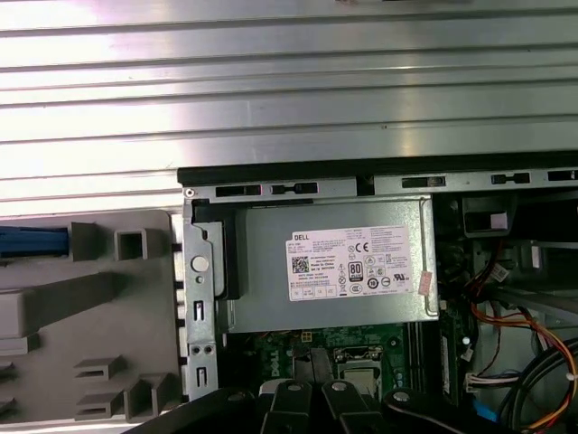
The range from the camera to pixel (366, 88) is 387 millimetres.
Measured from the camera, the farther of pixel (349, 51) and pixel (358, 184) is pixel (349, 51).
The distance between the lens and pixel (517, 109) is 390 millimetres.
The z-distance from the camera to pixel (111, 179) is 378 millimetres.
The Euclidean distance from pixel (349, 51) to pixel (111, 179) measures 291 millimetres.
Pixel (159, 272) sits 371 millimetres from the camera.
